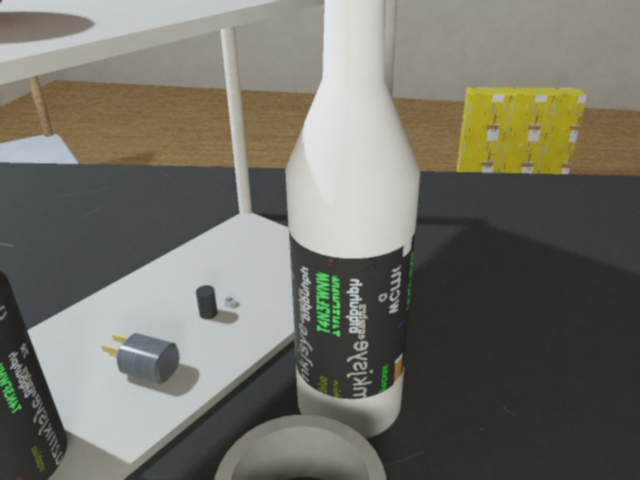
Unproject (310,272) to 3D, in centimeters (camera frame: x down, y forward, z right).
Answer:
(1.9, 32.9, -0.5)

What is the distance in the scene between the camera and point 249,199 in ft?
2.104

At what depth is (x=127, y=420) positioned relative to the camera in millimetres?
400

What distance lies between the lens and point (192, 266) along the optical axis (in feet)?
1.834

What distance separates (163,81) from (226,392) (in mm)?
3631

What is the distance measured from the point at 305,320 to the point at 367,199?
0.098 metres

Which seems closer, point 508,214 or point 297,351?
point 297,351

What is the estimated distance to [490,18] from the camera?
3125 millimetres

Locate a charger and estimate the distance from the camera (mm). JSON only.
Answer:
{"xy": [145, 357], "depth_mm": 416}

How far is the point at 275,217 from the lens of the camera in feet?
2.147

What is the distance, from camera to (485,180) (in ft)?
2.379

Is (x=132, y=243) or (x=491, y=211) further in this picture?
(x=491, y=211)

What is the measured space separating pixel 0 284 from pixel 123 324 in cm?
18.5

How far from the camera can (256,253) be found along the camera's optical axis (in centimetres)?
57.6

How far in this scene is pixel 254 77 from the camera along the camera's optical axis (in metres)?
3.591

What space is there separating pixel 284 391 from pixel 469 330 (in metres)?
0.167

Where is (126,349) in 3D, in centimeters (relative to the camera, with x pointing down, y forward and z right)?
(8.1, 42.2, -14.2)

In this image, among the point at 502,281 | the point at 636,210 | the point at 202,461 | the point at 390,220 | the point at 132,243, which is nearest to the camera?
the point at 390,220
